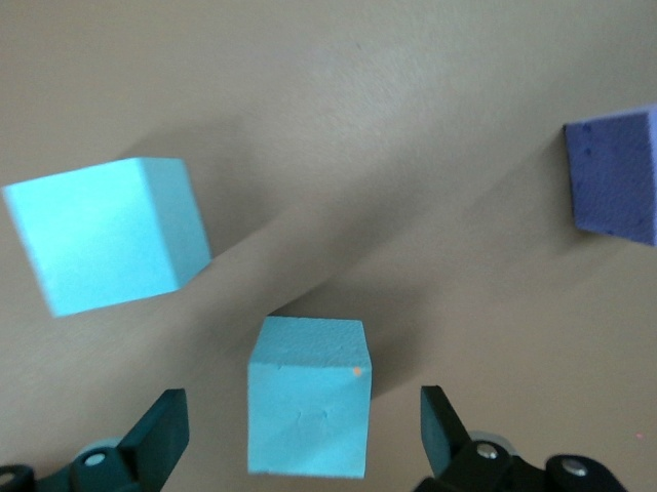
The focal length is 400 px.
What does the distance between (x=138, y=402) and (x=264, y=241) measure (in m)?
0.137

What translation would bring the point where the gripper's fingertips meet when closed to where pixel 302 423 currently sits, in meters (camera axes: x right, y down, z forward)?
(-0.003, 0.027, 0.031)

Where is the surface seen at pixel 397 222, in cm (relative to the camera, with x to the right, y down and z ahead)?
(3.9, -1.4, 23.2)

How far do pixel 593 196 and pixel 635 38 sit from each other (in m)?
0.088

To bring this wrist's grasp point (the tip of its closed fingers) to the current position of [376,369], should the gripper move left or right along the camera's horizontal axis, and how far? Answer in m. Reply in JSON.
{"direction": "right", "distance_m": 0.039}

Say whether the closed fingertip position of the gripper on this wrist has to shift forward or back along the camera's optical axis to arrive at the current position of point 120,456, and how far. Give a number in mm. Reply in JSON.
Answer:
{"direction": "back", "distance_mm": 59}

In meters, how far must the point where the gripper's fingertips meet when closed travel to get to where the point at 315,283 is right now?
0.085

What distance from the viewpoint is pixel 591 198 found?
0.212 meters

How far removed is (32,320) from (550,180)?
1.062 feet

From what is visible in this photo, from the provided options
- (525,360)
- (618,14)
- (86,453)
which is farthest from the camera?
(525,360)

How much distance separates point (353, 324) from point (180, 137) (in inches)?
5.77

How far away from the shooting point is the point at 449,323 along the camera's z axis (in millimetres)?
244

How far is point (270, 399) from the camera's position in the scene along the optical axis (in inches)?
7.58

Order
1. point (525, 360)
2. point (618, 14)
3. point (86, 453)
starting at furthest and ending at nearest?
point (525, 360), point (618, 14), point (86, 453)

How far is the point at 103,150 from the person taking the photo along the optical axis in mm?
224

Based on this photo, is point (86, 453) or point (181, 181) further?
point (181, 181)

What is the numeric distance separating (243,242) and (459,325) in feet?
0.461

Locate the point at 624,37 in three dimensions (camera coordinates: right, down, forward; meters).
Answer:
(0.158, -0.113, 0.212)

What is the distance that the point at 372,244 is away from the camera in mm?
234

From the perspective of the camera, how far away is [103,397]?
0.836ft

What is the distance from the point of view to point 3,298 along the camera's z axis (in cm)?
24.2

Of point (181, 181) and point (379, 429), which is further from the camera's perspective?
point (379, 429)

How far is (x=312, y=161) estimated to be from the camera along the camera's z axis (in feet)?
0.737

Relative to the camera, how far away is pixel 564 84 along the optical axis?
0.217 meters

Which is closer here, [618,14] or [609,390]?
[618,14]

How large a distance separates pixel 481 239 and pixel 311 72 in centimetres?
13.6

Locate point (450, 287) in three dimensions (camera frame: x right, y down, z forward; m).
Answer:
(0.072, 0.024, 0.240)
